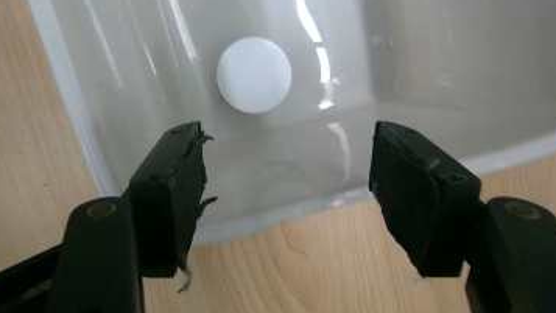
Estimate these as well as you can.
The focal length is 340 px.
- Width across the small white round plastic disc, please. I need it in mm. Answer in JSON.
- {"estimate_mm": 39}
